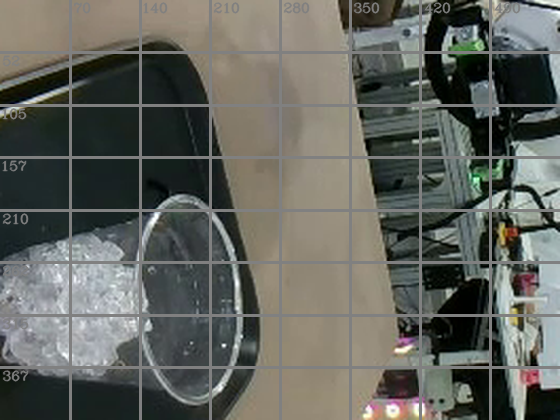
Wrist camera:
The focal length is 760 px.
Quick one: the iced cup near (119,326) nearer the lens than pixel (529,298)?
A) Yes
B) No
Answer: A
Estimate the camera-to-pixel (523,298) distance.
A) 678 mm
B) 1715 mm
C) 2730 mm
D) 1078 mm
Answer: C
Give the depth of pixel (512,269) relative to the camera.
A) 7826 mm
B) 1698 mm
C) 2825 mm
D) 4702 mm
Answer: C
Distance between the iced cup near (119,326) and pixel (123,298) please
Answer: 13 mm
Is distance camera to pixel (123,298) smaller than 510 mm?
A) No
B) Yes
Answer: B
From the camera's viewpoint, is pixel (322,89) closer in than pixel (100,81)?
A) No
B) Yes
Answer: A
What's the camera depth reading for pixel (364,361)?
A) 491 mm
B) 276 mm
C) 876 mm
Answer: C
